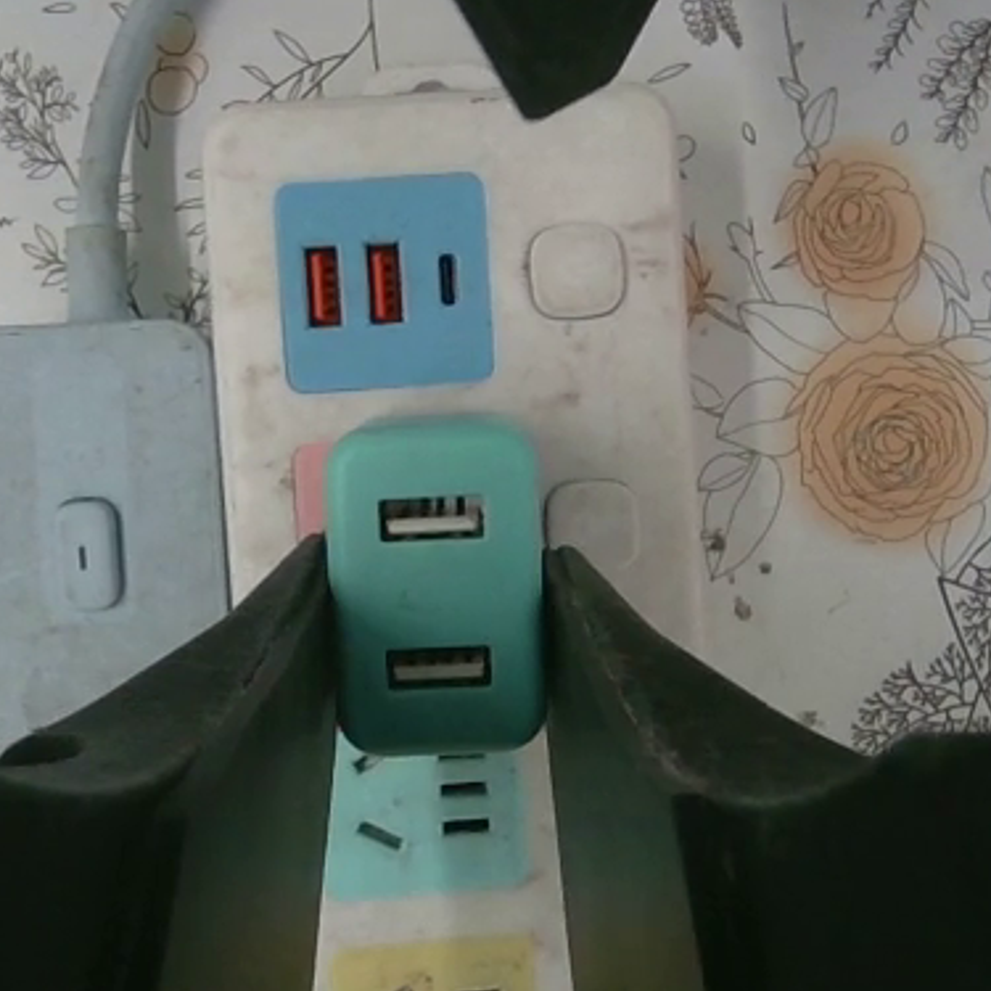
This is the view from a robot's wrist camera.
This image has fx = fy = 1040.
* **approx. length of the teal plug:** 4cm
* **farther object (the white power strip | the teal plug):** The white power strip
